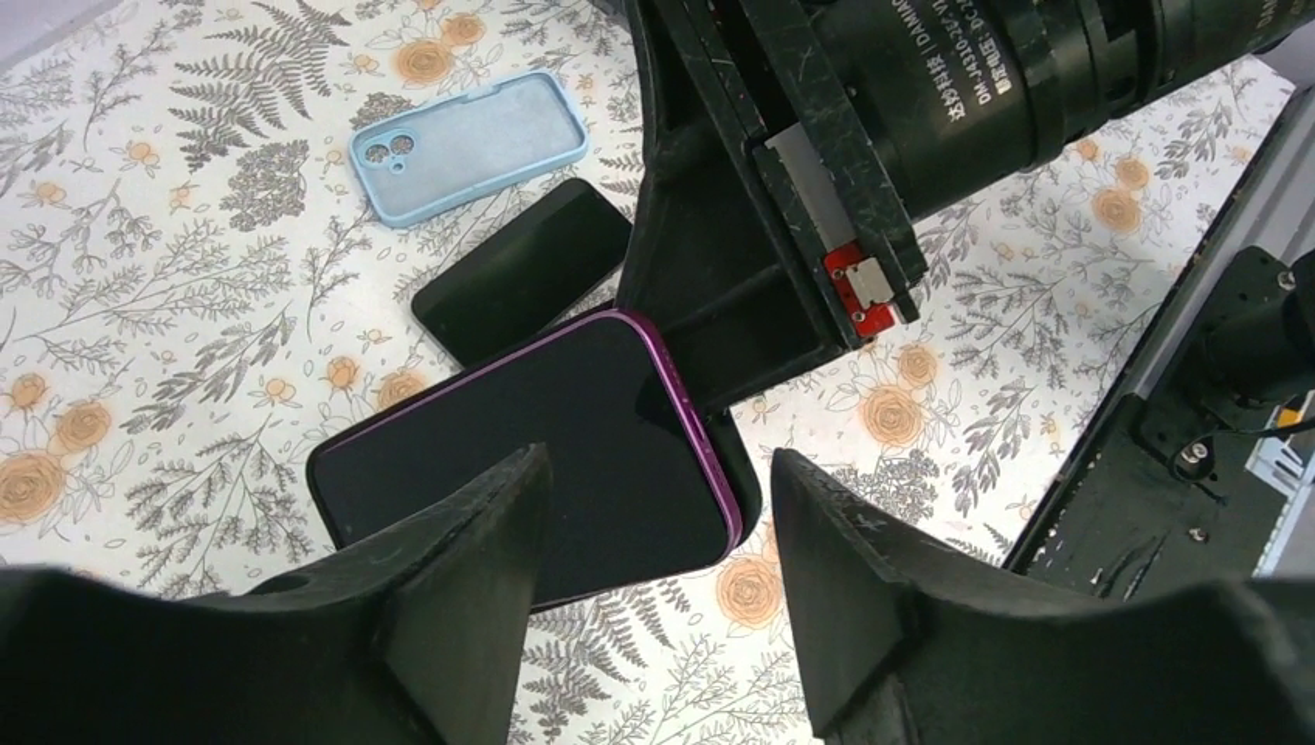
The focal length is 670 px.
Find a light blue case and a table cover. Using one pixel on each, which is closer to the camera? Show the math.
Light blue case: pixel (469, 148), depth ≈ 45.7 cm
Table cover: pixel (155, 311), depth ≈ 40.3 cm
Comparison: 40.3 < 45.7
Closer: table cover
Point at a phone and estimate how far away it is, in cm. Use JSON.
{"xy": [605, 450], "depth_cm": 17.3}
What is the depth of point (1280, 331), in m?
0.415
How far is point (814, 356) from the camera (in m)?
0.150
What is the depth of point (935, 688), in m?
0.061
